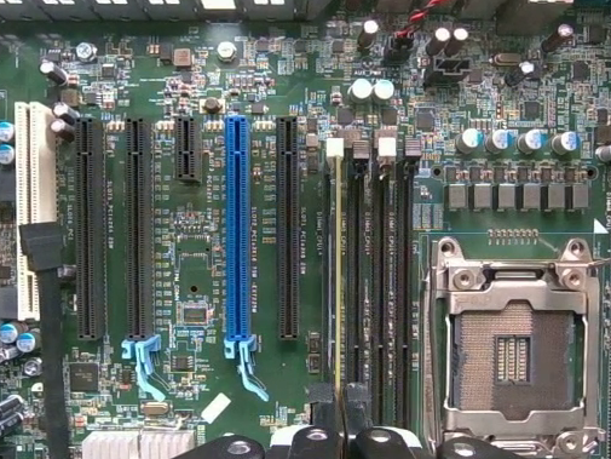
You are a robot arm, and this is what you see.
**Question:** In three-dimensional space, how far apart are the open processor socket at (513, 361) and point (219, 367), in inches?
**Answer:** About 4.9 inches

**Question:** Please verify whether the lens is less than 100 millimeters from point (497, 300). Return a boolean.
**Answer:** False

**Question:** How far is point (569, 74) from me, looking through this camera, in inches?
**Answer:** About 8.1 inches

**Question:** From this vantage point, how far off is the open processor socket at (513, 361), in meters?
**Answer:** About 0.198 meters

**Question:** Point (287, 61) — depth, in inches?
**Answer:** About 8.0 inches

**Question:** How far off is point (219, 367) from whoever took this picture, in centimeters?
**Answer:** About 19.9 centimeters

